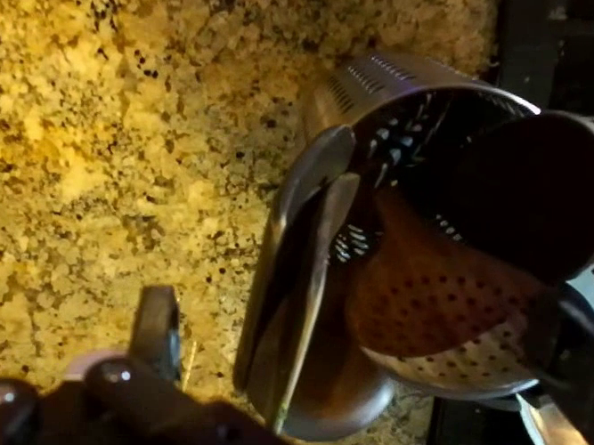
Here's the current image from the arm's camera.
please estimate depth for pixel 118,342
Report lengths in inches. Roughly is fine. I'd say 20 in.
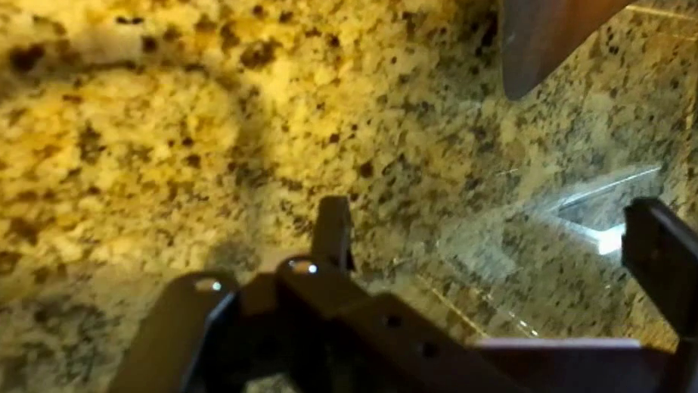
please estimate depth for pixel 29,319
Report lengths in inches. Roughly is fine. I'd say 9 in.
